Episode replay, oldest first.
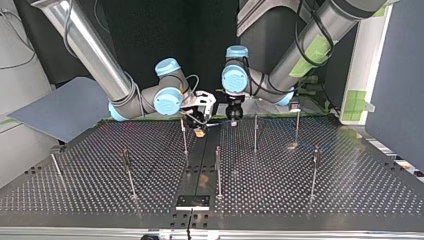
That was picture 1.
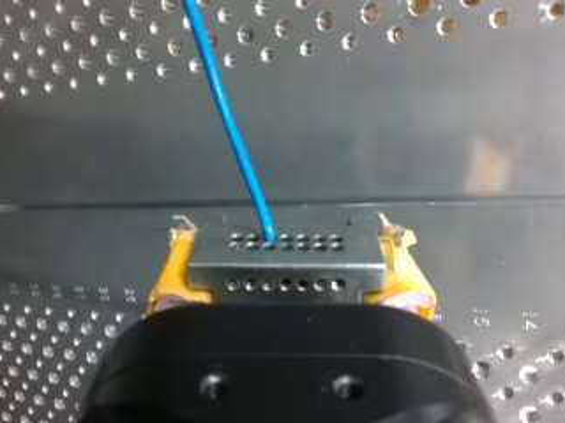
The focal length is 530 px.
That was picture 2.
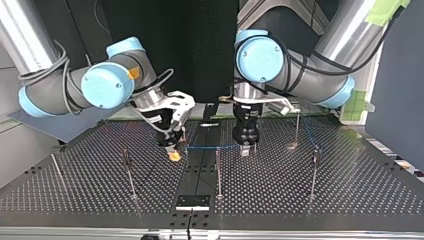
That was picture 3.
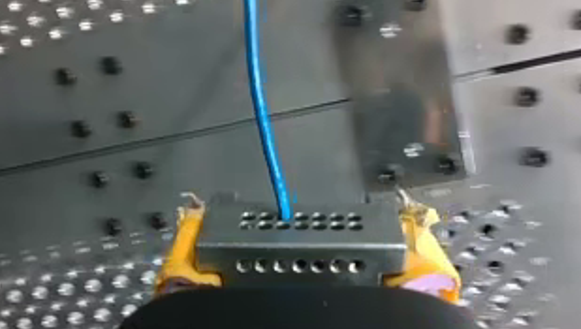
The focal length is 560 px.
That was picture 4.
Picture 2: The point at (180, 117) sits 27.6 cm from the camera.
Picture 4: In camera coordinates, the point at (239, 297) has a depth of 8.5 cm.
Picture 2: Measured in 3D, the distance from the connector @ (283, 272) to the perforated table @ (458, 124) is 14.1 cm.
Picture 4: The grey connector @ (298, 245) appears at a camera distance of 11.1 cm.
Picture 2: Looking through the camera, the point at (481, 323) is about 23.7 cm away.
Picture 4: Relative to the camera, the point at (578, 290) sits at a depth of 28.8 cm.
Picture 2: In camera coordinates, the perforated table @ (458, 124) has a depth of 22.1 cm.
